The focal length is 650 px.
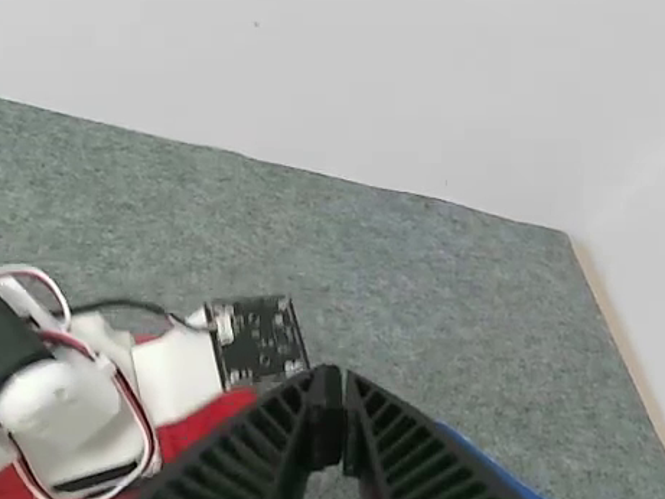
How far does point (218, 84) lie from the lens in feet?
1.887

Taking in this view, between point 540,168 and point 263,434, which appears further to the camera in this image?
point 540,168

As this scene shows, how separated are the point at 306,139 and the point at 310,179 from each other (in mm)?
38

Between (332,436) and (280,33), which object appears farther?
(280,33)

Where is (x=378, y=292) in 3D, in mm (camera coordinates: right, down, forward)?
(40, 36, 556)

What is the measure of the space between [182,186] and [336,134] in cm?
15.2

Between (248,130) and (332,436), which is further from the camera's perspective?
(248,130)

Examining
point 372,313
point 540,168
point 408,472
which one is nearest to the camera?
point 408,472

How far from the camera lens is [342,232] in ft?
1.944

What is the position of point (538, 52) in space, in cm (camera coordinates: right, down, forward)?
(17.9, -17.1, 56.8)

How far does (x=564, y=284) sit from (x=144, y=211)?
0.407m

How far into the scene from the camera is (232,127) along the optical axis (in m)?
0.607

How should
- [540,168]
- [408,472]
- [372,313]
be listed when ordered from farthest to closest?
[540,168]
[372,313]
[408,472]

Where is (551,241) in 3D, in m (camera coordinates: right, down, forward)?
(0.236, -0.009, 0.693)

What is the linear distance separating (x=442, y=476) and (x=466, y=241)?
1.843 feet

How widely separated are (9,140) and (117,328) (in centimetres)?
19.8

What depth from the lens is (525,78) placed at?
585 millimetres

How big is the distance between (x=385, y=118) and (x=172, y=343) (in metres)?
0.371

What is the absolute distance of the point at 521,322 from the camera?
0.591m

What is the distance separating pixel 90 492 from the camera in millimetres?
274

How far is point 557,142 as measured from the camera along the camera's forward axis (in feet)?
2.097

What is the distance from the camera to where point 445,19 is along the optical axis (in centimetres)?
54.2

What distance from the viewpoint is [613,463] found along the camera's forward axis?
0.513 metres
